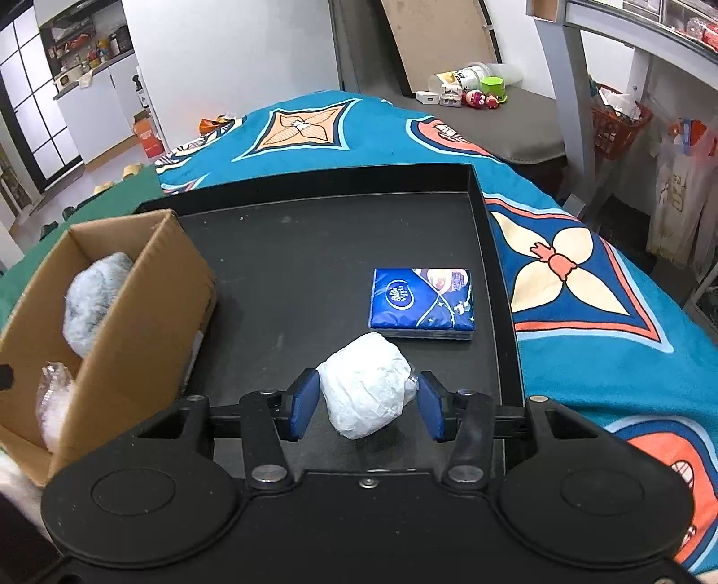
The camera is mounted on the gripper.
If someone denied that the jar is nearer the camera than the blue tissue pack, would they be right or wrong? Right
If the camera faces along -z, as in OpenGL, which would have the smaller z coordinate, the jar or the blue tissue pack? The jar
